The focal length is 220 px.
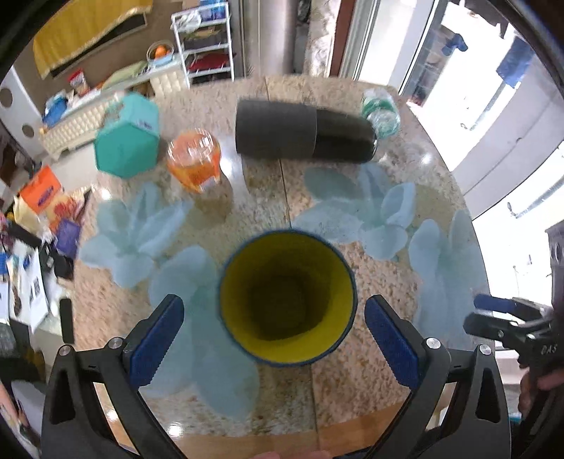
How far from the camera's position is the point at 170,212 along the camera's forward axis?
0.253 meters

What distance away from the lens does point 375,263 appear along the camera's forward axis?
237 mm

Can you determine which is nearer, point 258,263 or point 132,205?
point 258,263

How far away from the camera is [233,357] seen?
0.196m

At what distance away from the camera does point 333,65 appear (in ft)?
3.449

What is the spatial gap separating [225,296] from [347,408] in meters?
0.199

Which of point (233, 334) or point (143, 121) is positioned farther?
point (143, 121)

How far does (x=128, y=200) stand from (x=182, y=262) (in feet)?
0.454

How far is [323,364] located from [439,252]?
218mm

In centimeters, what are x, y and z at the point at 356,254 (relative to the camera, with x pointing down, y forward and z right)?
(2.3, 24.0, 9.1)

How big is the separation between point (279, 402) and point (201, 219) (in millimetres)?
228

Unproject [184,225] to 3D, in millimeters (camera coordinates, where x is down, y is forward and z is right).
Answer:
(-12, 247, -113)

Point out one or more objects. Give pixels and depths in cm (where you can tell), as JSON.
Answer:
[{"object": "clear bottle", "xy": [380, 112]}, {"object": "orange jar", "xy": [193, 166], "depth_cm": 21.5}, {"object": "stone table", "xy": [268, 201], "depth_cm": 26.2}, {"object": "teal hexagonal box", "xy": [125, 144], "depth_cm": 21.9}, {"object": "black tumbler", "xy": [303, 131], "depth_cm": 22.4}]

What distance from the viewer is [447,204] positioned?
0.899 feet

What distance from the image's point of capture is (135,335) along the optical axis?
67mm

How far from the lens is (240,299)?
0.504 feet

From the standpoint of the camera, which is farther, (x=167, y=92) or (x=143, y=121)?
(x=167, y=92)

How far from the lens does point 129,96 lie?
0.701ft
